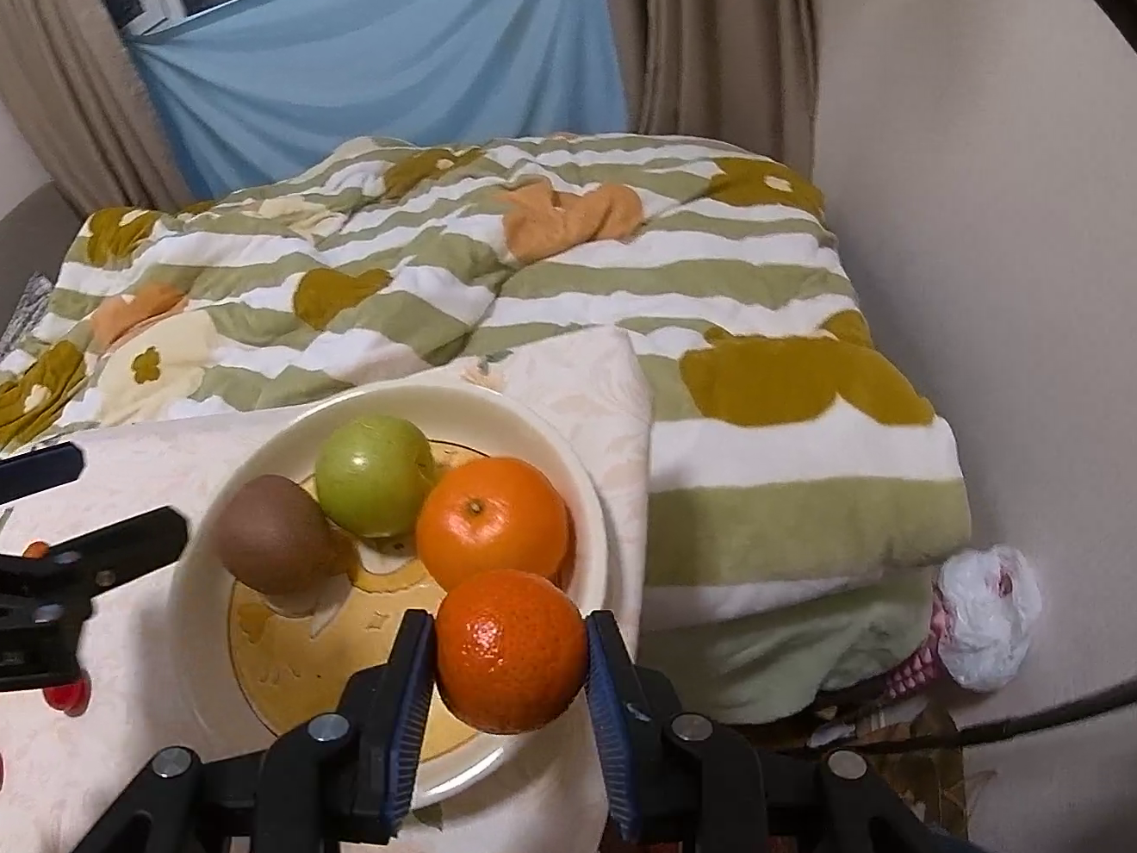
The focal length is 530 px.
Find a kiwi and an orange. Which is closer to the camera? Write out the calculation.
Kiwi: at (276, 542), depth ~ 21.1 cm
Orange: at (511, 638), depth ~ 10.4 cm
Depths: 10.4 < 21.1
Closer to the camera: orange
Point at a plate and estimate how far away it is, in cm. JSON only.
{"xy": [257, 674], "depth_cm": 21.4}
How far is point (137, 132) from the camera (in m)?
0.949
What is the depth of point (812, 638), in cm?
41.2
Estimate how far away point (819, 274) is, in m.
0.545
